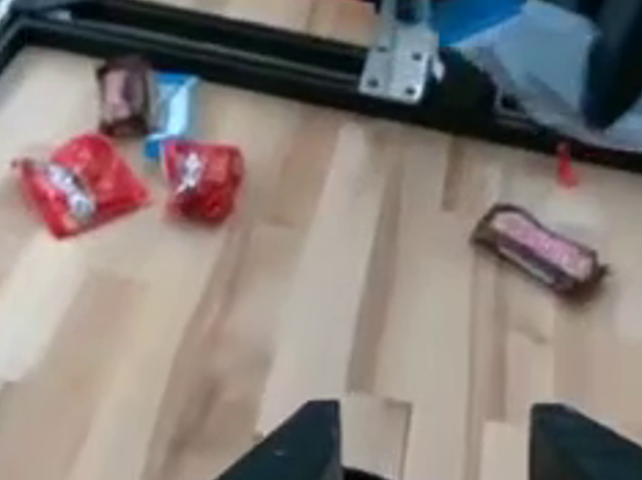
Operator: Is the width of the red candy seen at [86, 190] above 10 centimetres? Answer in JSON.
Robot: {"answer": false}
